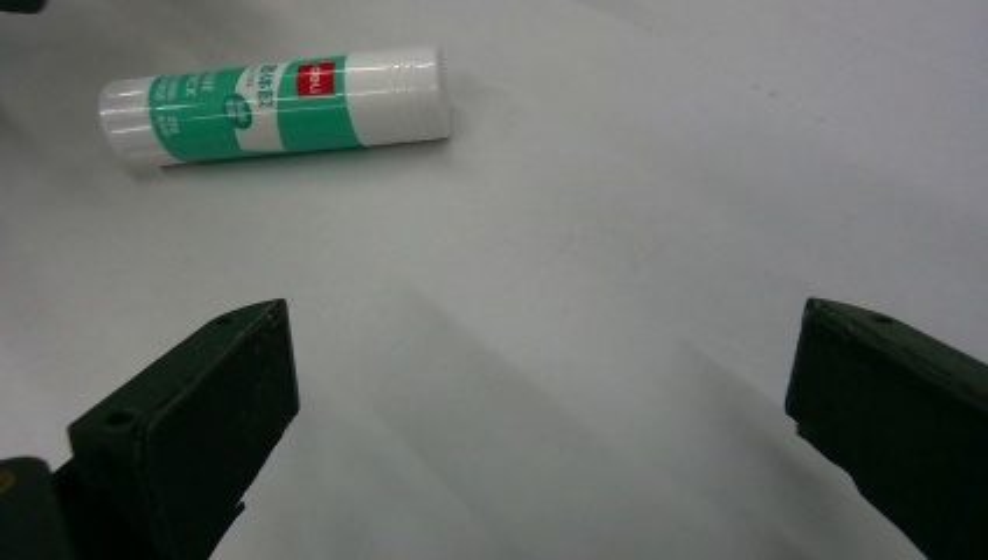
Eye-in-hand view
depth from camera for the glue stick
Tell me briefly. It's roughly 137 mm from the lens.
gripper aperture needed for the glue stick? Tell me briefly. Somewhere near 24 mm.
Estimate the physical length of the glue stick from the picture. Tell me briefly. Roughly 98 mm.
